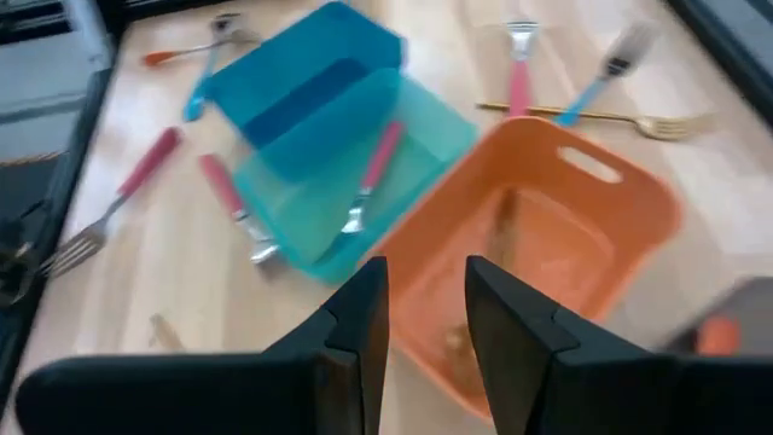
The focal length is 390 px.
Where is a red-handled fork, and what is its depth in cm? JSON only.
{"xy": [85, 245], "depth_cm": 39.6}
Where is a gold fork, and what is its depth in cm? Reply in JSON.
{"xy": [661, 128], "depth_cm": 37.7}
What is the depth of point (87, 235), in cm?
39.7
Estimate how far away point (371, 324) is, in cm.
7.2
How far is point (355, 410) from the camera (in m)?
0.062
